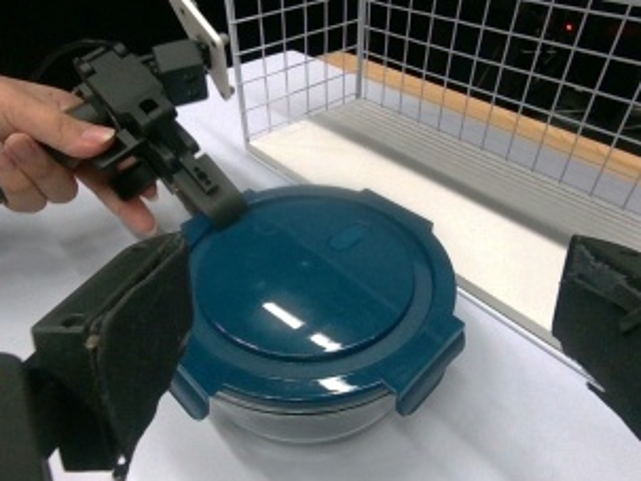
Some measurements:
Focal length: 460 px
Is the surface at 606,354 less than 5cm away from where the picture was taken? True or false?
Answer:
false
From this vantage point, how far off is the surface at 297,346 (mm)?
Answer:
About 194mm from the camera.
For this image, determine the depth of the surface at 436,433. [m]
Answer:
It's roughly 0.24m from the lens.
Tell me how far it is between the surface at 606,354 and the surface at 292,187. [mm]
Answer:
Looks like 217mm.
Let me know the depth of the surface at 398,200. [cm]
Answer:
About 37cm from the camera.
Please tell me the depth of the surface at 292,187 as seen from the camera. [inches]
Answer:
About 11in from the camera.
